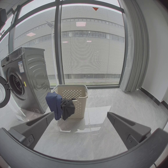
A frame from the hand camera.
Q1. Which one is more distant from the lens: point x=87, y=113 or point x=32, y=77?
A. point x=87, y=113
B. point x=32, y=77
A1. A

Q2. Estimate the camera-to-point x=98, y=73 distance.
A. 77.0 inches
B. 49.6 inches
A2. B

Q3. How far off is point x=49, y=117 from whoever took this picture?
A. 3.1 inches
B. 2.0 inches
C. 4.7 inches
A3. A

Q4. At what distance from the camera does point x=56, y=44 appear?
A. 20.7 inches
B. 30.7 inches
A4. B

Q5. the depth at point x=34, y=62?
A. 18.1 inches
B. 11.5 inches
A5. A

